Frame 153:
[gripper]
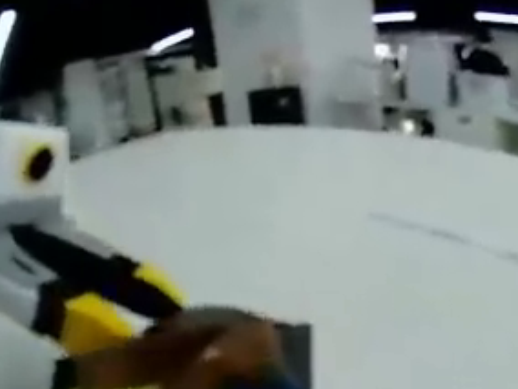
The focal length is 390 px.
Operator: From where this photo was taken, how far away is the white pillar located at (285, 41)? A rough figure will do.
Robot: I'd say 2783 mm.
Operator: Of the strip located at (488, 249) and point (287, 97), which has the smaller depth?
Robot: The strip located at (488, 249).
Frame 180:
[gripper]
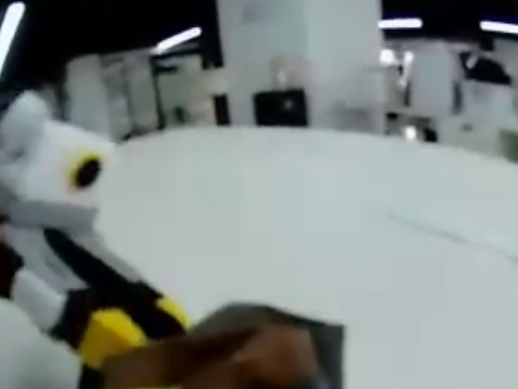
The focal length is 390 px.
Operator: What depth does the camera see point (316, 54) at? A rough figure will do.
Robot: Its depth is about 2763 mm.
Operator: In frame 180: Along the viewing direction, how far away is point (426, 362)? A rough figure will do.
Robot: Somewhere near 220 mm.
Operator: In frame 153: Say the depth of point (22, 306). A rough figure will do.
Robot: Around 165 mm.
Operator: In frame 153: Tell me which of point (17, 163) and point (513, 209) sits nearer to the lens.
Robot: Point (17, 163) is the nearer one.
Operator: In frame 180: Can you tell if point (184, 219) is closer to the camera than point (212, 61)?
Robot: yes
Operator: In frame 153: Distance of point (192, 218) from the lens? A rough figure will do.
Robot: It's 548 mm away.
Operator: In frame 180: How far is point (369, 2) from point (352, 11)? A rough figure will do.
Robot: About 288 mm.
